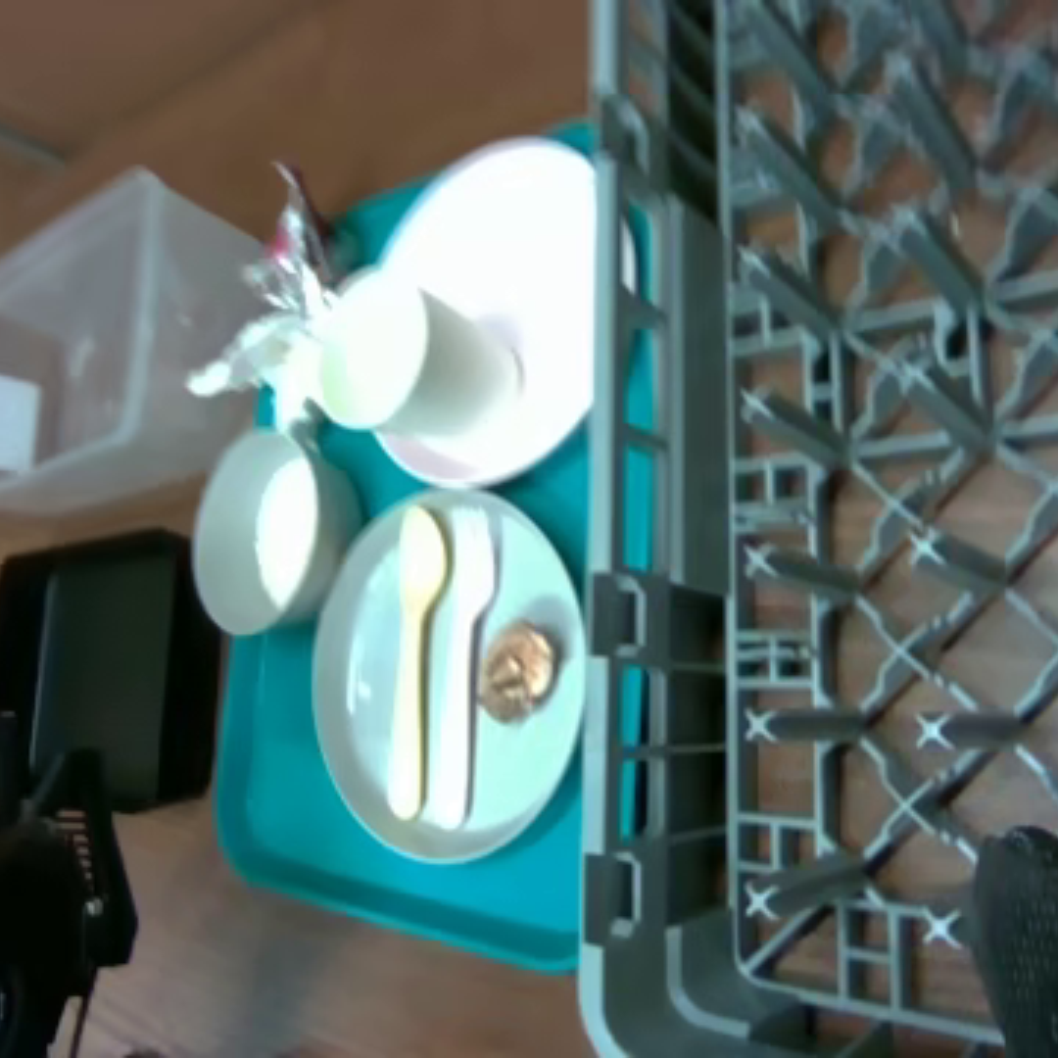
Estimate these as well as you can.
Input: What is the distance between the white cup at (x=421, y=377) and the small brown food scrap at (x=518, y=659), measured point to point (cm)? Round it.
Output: 14 centimeters
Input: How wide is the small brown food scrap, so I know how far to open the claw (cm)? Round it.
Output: 5 centimeters
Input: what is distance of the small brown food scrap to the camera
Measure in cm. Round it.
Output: 45 centimeters
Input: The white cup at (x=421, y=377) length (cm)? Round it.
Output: 9 centimeters
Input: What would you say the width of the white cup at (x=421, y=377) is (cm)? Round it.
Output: 7 centimeters
